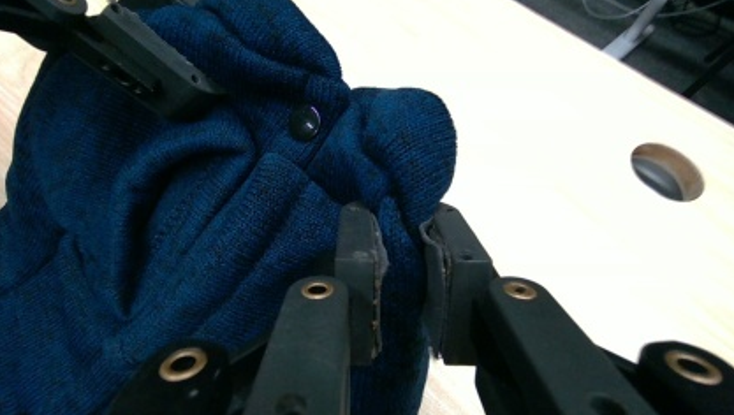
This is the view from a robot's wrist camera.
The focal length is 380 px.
estimated depth of the small dark button located at 307,123 ... 108mm
the surface at 74,101 depth (from camera) ... 137mm
closest to lens, the surface at 689,280 or the surface at 60,182 ... The surface at 60,182
